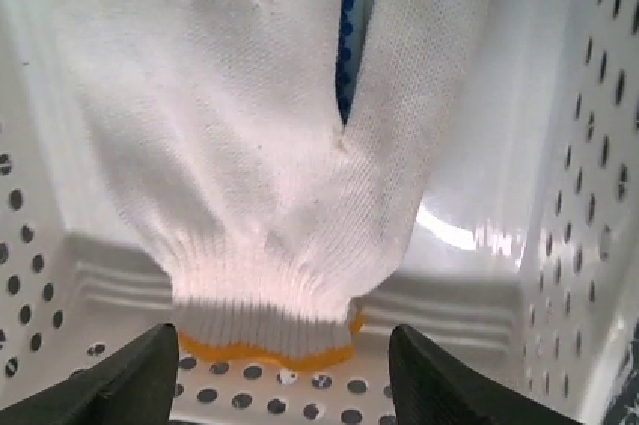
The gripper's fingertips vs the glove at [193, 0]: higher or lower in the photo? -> lower
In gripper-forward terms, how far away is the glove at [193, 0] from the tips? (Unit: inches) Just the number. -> 3.4
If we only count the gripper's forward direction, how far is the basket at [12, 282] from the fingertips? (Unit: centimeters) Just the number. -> 6.2
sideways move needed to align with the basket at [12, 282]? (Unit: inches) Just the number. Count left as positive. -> +4.3
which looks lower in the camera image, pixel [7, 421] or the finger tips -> pixel [7, 421]
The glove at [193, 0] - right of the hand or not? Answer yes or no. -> no
